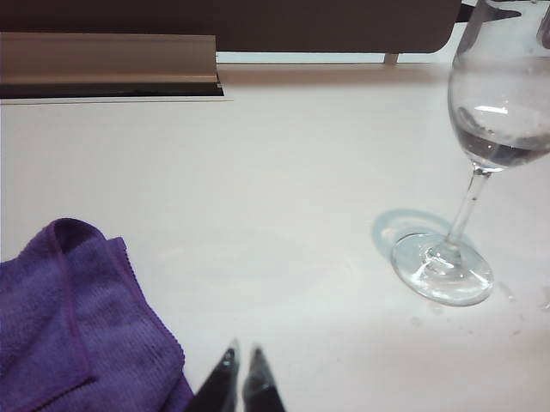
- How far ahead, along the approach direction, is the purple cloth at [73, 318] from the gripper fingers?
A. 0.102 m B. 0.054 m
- A.
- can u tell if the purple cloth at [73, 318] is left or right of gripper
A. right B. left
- B.
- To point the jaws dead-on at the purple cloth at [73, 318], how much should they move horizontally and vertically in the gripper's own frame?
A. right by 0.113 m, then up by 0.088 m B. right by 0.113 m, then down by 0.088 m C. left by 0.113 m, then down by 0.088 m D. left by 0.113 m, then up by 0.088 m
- C.
